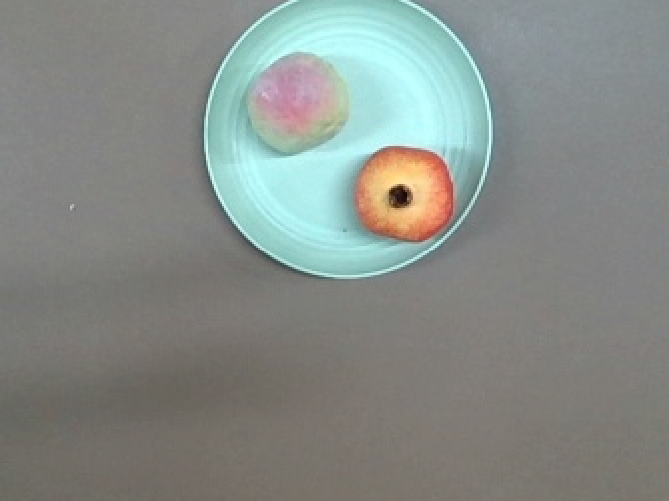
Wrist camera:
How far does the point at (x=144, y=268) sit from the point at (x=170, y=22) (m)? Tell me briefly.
Estimated: 0.202 m.
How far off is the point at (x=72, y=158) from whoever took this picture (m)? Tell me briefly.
0.631 m.
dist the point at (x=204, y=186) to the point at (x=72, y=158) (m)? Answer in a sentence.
That's roughly 0.112 m.
